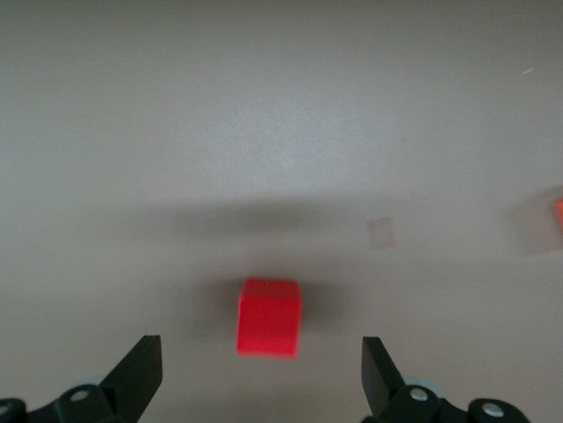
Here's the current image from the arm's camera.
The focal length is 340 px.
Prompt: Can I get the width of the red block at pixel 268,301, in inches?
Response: 1.9 inches

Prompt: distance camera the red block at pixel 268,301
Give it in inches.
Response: 10.6 inches

